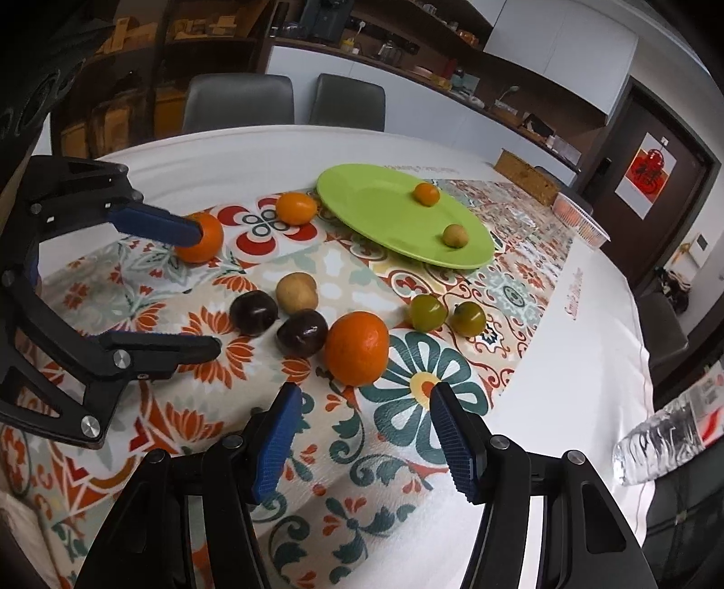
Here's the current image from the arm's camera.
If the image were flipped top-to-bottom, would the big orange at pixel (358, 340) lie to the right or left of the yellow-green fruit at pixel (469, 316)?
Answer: left
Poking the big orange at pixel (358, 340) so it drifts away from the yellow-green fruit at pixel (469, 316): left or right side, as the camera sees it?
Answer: right
